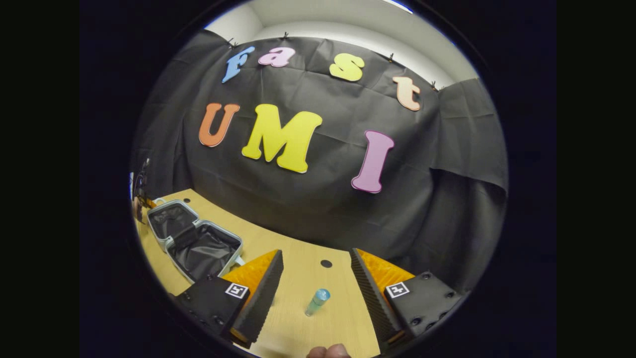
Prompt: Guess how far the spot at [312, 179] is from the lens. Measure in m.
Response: 0.687 m

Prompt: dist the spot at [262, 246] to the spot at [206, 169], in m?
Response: 0.603 m

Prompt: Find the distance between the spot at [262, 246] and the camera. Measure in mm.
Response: 573 mm

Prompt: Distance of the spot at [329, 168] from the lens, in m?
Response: 0.678 m

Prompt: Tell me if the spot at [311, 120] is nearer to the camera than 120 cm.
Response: Yes

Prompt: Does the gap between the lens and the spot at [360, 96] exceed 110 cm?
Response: No

